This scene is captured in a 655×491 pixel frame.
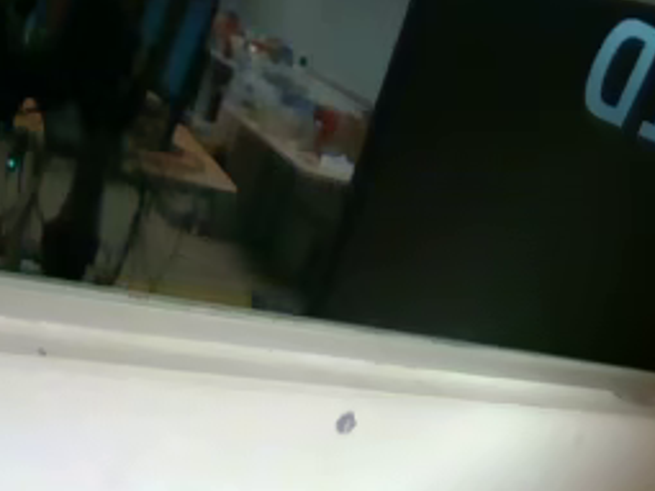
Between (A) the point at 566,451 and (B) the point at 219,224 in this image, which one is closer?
(B) the point at 219,224

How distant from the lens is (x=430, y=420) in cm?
68.8

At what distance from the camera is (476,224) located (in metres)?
0.702

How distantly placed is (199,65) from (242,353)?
198 millimetres

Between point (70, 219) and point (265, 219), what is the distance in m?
0.136

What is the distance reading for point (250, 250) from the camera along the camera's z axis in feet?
2.031

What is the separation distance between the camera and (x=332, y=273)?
65.9 centimetres

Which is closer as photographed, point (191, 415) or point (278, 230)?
point (191, 415)

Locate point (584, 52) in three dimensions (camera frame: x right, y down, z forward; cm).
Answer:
(20.9, -15.6, 67.5)

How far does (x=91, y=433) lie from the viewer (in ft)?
1.816

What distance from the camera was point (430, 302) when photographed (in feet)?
2.341

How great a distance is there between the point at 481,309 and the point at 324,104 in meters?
0.256

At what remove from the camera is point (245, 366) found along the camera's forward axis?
0.591m

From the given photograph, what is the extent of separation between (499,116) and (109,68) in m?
0.305

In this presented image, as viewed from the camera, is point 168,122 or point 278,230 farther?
point 278,230

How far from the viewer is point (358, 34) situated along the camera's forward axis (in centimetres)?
58.9

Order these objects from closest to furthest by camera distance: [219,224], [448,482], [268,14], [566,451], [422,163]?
[268,14]
[219,224]
[422,163]
[448,482]
[566,451]

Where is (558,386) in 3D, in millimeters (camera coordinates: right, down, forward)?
(221, 135, 782)

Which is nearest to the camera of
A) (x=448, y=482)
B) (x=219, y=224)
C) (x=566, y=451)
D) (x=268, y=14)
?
(x=268, y=14)

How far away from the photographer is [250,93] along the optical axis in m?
0.574

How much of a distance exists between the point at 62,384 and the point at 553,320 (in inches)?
18.26

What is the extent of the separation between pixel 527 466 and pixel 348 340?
0.245 meters

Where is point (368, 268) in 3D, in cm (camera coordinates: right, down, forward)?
(3.4, 1.9, 67.2)
